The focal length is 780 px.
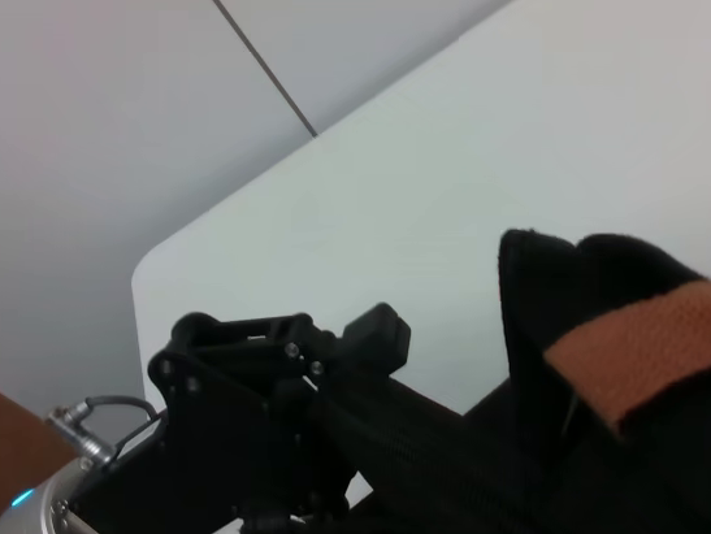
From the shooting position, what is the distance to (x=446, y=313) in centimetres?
45.0

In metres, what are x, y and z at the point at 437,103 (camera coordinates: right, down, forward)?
(0.061, -0.121, 0.584)

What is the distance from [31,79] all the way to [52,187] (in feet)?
0.300

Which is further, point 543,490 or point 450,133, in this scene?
point 450,133

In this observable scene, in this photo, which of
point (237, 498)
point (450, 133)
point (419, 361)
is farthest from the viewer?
point (450, 133)

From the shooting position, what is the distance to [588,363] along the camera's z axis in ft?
0.567

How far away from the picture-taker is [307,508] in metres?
0.232

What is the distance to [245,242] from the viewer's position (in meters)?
0.596

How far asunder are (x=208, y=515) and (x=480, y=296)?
0.797 ft

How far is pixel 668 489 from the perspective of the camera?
6.41 inches

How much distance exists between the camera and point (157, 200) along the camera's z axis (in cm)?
66.4

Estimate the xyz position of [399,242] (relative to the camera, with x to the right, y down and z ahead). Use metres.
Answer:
(0.029, -0.016, 0.509)

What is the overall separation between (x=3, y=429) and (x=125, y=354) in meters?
0.511

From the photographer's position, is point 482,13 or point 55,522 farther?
point 482,13

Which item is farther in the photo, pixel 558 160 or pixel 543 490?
pixel 558 160

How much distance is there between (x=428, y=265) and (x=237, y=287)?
15.5cm

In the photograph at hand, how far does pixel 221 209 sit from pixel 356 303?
196 mm

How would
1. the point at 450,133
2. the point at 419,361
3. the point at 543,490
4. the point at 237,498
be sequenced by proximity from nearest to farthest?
the point at 543,490
the point at 237,498
the point at 419,361
the point at 450,133

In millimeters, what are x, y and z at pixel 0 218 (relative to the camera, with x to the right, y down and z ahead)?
(-281, -38, 643)

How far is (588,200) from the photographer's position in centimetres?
45.0

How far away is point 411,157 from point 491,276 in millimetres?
142

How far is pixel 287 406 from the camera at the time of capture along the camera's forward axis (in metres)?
0.225

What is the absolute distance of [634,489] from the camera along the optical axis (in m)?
0.166
